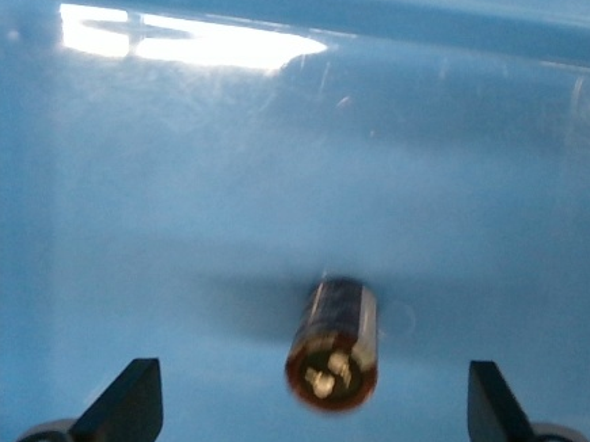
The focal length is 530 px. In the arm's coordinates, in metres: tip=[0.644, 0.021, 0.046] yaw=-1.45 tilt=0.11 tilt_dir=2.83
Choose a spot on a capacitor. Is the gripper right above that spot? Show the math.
Capacitor: pixel (334, 342)
Where the gripper would land: (314, 388)
Gap right in the picture ≈ 0.007 m
Gap up in the picture ≈ 0.015 m
Picture right, in the arm's axes = (cos(yaw), sin(yaw)) = (cos(-1.45), sin(-1.45)) = (0.121, -0.993)
Picture up, in the arm's axes = (-sin(yaw), cos(yaw)) = (0.993, 0.121)
Move = gap right * picture right + gap up * picture up = 0.007 * (0.121, -0.993) + 0.015 * (0.993, 0.121) = (0.016, -0.005) m
New position = tip + move = (0.644, 0.021) + (0.016, -0.005) = (0.660, 0.016) m
Distance to move = sqrt(0.016^2 + (-0.005)^2) = 0.017 m
Lined up (within 0.02 m)? 0.017 < 0.02, so yes
